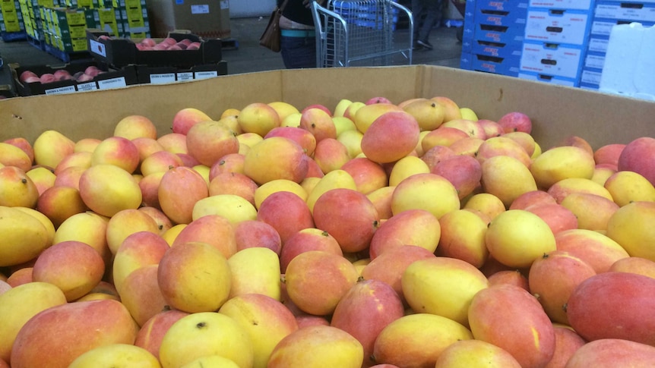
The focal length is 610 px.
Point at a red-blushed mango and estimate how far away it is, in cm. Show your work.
Location: (442, 287)
Edge pixels: (400, 282), (486, 287)
Size in pixels = √((486 − 400)² + (287 − 282)²) = 86 px
Actual size ≈ 11.0 cm
Depth = focal length × actual size ÷ size in pixels = 610 × 11.0 ÷ 86 = 78.0 cm
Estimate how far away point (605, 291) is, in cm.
73.9
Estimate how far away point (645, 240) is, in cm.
84.4
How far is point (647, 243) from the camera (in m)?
0.843
